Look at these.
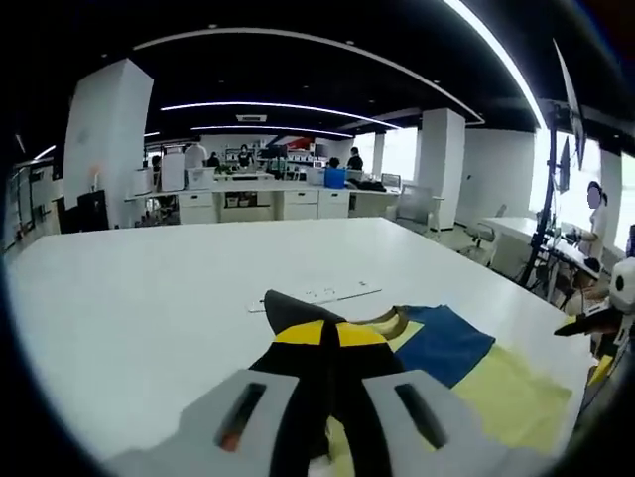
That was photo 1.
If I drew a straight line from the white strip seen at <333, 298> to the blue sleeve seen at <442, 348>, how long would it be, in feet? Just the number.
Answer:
0.8
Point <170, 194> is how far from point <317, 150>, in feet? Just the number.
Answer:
14.1
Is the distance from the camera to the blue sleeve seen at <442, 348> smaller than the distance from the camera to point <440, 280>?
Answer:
yes
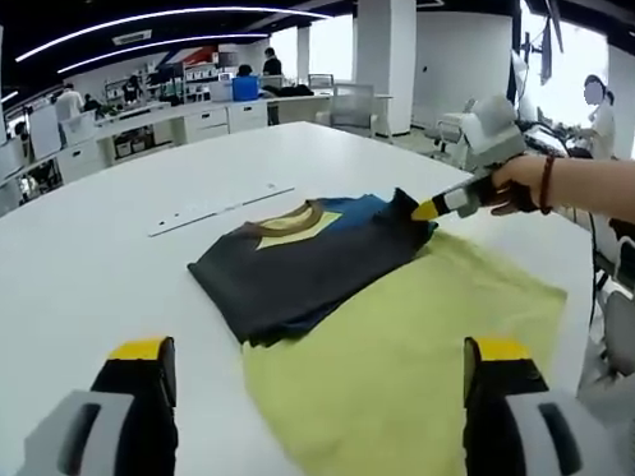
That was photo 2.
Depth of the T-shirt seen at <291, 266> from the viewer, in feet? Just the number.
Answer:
1.1
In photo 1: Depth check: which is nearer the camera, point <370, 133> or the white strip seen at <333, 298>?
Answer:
white strip seen at <333, 298>
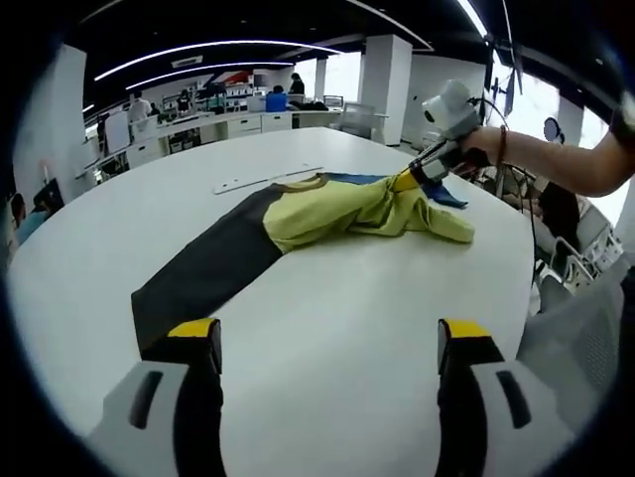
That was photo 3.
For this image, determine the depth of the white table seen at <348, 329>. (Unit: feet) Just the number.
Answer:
0.6
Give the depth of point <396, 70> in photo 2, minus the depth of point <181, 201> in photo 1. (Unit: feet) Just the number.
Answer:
6.3
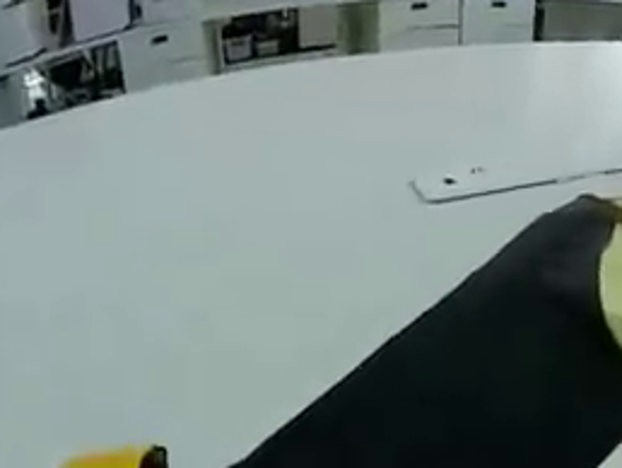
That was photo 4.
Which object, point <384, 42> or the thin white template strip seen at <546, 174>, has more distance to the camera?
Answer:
point <384, 42>
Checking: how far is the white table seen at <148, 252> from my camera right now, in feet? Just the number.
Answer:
1.4
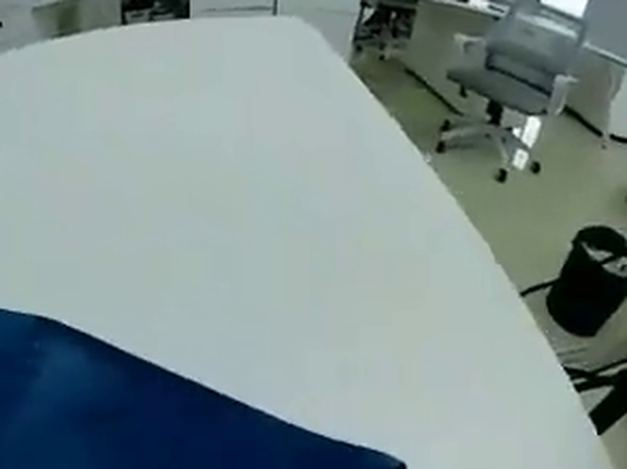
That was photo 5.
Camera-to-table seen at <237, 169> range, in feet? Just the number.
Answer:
1.1
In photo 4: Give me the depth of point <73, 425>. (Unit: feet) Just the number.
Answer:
0.9
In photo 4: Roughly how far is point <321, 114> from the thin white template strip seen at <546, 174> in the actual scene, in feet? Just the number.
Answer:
1.0
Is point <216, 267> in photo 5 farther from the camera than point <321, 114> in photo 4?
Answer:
no
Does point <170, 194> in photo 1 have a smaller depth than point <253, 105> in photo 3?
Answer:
yes
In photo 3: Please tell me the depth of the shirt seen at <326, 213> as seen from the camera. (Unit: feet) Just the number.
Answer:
1.0
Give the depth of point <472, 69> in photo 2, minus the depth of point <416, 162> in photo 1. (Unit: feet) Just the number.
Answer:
-5.0
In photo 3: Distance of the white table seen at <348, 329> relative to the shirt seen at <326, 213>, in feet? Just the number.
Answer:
0.5
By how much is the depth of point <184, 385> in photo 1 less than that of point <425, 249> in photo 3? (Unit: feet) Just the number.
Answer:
0.4
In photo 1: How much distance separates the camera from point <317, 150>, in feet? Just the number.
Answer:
17.4
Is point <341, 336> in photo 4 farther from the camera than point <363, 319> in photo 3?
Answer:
yes
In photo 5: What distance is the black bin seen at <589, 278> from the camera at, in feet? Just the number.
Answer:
4.0
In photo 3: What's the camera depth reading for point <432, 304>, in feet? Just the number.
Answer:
0.7
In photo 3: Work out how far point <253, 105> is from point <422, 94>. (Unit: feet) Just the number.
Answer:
12.8
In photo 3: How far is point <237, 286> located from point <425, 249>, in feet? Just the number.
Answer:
0.9
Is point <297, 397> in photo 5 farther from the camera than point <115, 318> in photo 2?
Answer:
no
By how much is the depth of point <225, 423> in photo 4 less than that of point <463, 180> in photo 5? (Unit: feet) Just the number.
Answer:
5.8
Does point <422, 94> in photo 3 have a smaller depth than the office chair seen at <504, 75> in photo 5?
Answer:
no
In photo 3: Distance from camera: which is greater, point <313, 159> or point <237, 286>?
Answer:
point <313, 159>
